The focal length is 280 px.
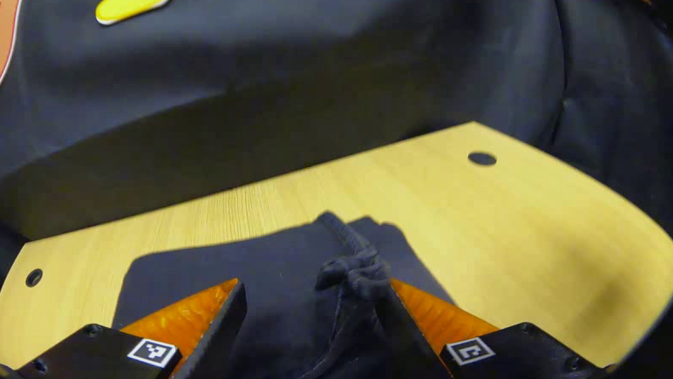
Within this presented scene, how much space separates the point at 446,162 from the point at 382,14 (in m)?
0.276

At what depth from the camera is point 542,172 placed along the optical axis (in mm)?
370

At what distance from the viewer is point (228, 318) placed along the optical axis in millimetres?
109

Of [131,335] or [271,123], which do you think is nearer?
[131,335]

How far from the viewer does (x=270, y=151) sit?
39.3 centimetres

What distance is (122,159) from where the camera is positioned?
29.1cm

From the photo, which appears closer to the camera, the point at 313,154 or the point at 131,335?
the point at 131,335

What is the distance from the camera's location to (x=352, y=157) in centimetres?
45.4

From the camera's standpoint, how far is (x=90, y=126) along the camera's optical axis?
23.8cm

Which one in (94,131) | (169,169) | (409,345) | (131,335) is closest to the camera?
(131,335)

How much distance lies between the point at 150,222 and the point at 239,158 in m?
0.190

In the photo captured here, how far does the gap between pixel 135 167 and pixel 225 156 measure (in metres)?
0.137

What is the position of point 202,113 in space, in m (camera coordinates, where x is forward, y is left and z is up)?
(0.307, 0.172, 0.111)

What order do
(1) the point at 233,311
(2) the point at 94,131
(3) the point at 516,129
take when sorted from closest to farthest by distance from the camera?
(1) the point at 233,311
(2) the point at 94,131
(3) the point at 516,129

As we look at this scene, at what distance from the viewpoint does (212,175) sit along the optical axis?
1.244 ft

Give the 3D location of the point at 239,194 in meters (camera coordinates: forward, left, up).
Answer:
(0.402, 0.150, -0.010)

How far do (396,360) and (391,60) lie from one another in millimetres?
404

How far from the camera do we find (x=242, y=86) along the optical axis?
0.305 m

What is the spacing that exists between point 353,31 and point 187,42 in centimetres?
21.2

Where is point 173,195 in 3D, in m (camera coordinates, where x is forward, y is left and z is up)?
(0.372, 0.253, -0.013)

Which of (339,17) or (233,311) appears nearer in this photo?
(233,311)

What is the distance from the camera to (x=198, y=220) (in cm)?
36.1

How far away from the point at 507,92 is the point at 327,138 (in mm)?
458
